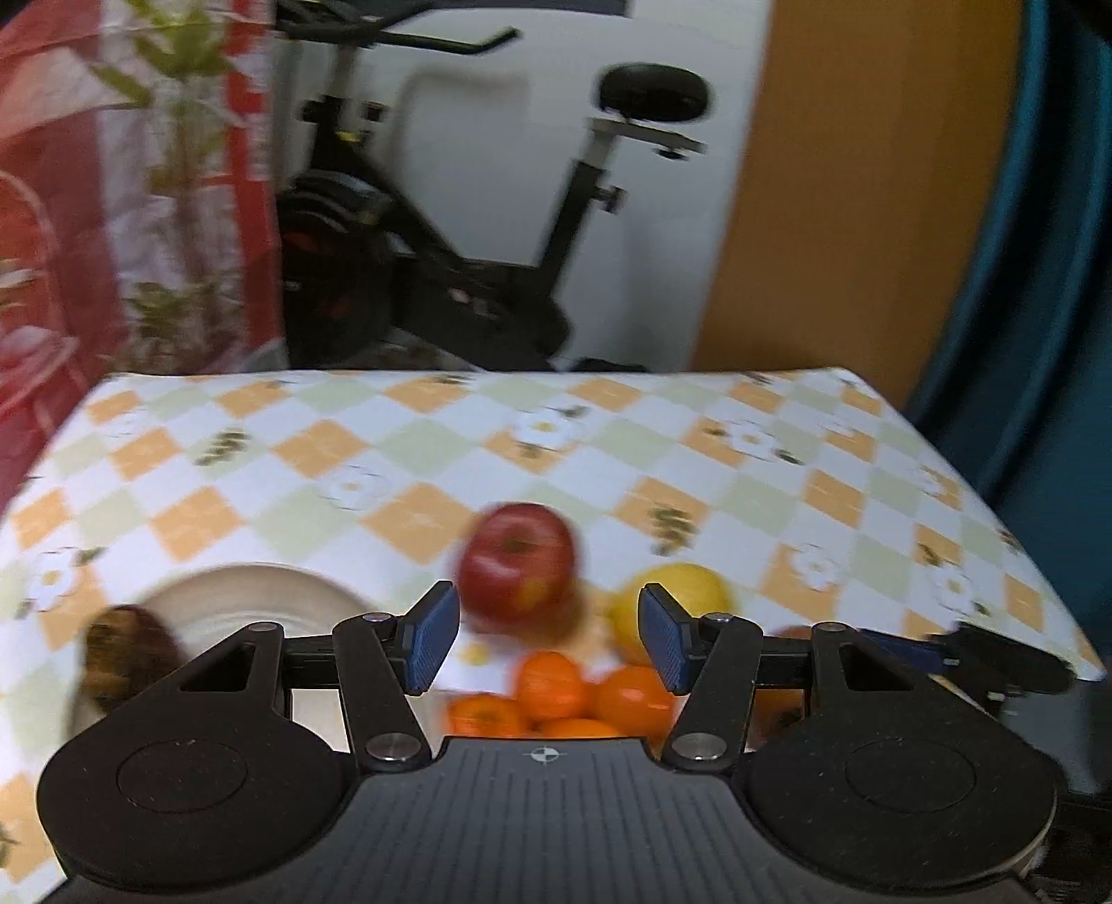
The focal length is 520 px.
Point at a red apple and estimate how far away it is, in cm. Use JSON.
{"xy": [515, 578], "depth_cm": 23.1}
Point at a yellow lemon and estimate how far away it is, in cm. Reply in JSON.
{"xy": [696, 588], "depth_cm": 23.6}
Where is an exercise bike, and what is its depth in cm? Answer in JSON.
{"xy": [368, 268], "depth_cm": 102.5}
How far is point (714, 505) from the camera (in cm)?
36.2
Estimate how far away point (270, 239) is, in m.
0.916
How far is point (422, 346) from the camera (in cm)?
118.0
